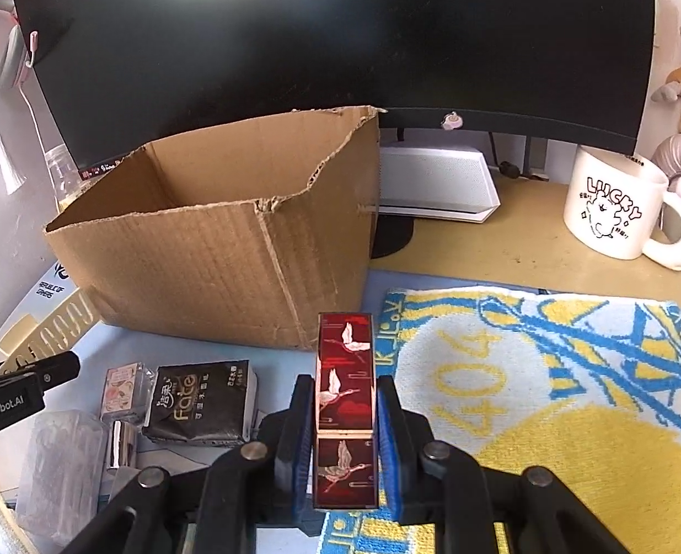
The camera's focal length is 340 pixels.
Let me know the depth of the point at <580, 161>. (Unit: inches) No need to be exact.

That's 9 inches.

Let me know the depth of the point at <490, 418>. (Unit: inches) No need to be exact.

That's 6 inches.

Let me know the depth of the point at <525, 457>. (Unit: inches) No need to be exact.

That's 5 inches.

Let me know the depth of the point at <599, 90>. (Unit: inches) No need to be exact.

That's 7 inches.

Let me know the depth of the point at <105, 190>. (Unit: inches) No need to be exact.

That's 10 inches.

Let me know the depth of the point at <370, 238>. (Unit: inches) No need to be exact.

That's 9 inches.

